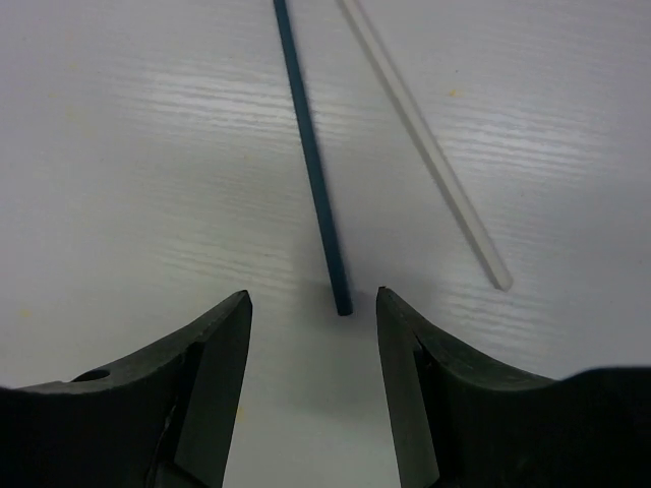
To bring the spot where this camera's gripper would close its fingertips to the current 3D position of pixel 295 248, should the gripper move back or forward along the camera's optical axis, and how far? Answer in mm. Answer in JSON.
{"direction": "forward", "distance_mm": 33}

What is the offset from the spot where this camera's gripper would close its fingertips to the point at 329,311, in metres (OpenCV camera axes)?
(0.006, 0.010, 0.035)

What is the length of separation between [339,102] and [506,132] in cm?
6.8

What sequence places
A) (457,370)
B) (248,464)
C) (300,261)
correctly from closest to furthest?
1. (457,370)
2. (300,261)
3. (248,464)

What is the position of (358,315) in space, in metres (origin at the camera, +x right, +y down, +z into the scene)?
(0.014, 0.031, 0.182)

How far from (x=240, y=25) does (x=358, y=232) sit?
0.101m

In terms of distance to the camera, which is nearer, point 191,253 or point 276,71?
point 276,71

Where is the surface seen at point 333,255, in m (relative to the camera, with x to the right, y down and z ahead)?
(0.002, 0.004, 0.178)

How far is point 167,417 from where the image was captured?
0.074 meters

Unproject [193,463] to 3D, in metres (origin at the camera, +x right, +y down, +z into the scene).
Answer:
(-0.030, 0.048, 0.088)

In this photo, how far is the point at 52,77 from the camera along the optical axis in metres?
0.186

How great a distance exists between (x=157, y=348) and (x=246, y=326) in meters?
0.053

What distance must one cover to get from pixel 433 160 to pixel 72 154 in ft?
0.552

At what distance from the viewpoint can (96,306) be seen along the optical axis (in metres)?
0.204

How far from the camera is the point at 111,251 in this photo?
0.647ft

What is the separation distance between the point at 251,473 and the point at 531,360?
0.148 metres

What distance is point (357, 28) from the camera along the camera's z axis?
161 mm

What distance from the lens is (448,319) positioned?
0.176m

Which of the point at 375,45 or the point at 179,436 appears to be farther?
the point at 375,45

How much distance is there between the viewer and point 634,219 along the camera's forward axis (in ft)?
0.515

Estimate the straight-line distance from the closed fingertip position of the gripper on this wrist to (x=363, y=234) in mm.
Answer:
42

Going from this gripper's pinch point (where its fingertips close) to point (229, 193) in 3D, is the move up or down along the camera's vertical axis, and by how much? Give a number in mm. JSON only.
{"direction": "up", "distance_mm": 43}

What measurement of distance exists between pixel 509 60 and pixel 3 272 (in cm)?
26.2

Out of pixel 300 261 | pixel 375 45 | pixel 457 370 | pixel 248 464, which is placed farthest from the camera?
pixel 248 464

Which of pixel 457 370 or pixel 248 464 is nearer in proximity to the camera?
pixel 457 370

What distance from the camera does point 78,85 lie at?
0.606 feet

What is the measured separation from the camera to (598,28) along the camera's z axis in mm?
148
